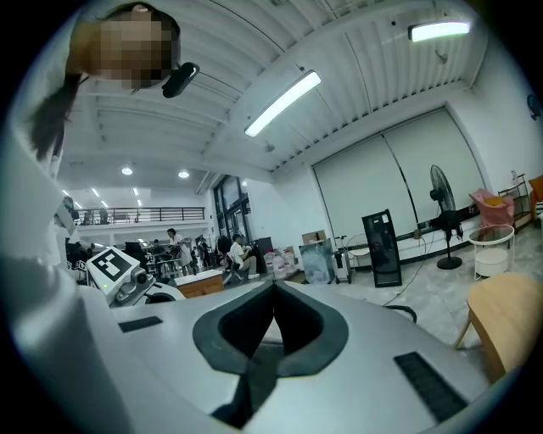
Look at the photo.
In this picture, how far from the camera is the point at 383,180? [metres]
2.08
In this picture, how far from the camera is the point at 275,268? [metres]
2.79
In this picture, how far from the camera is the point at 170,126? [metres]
1.42
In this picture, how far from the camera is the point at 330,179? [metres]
2.88
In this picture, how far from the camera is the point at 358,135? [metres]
2.16
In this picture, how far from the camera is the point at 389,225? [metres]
1.37
